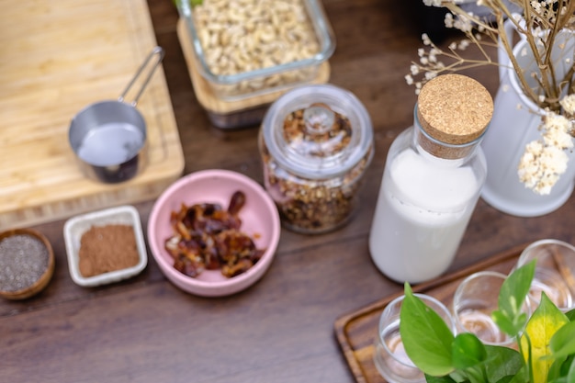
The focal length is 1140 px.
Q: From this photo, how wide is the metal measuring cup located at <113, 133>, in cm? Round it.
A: Somewhere near 7 cm.
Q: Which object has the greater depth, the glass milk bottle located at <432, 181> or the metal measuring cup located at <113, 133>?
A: The farther one is the metal measuring cup.
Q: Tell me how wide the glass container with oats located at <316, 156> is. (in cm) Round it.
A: 10 cm wide.
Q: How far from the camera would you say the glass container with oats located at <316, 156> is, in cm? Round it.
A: I'd say 101 cm.
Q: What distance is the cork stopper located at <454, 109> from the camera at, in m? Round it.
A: Roughly 0.85 m from the viewpoint.
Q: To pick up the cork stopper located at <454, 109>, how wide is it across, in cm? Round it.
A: 6 cm
